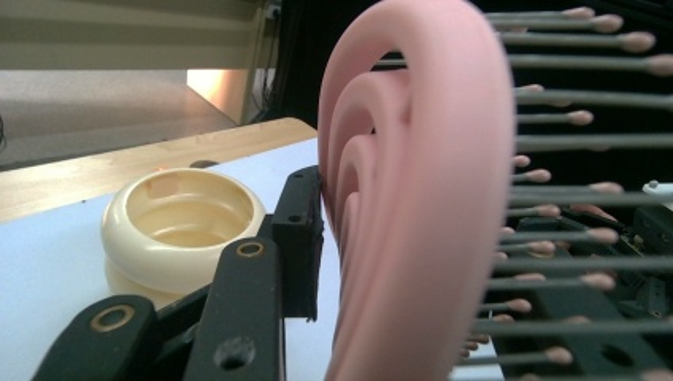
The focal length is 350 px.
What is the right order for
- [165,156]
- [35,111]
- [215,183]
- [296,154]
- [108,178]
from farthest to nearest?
[35,111], [296,154], [165,156], [108,178], [215,183]

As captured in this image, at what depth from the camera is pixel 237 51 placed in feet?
5.64

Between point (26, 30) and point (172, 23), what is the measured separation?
0.48 metres

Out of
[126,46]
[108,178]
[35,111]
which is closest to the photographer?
[108,178]

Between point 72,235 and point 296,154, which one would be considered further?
point 296,154

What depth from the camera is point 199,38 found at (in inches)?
60.63

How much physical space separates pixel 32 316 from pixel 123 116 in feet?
5.66

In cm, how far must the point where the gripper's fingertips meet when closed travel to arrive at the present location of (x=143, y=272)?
15.2

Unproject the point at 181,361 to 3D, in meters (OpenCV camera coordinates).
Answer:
(-0.028, 0.031, 0.062)

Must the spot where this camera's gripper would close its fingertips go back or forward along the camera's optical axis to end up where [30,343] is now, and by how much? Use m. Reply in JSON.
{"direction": "forward", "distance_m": 0.112}

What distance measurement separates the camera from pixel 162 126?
1710 millimetres

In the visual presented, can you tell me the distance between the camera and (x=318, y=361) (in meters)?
0.27

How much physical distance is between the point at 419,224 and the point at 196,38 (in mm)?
1755

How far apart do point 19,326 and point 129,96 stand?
1.95m

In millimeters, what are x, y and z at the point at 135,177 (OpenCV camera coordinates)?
(-236, -16, 402)

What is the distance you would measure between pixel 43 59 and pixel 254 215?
4.649 feet

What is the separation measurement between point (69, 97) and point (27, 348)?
6.289ft

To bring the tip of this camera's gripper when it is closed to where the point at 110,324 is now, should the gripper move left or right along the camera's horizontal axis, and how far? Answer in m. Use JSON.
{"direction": "left", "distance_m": 0.048}

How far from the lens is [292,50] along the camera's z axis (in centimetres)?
141.1

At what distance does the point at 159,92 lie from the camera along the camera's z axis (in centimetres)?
197.3

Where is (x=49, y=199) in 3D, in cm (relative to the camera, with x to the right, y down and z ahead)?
(-28.5, 0.9, 34.0)

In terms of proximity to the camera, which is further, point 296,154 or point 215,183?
point 296,154

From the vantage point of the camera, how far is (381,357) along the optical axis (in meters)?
0.04

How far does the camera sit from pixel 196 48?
5.106 feet

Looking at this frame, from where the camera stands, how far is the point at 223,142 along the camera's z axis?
0.52m

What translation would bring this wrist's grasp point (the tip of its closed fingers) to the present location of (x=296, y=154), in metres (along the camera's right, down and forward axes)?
(-0.070, -0.056, 0.404)

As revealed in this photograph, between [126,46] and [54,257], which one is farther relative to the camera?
[126,46]
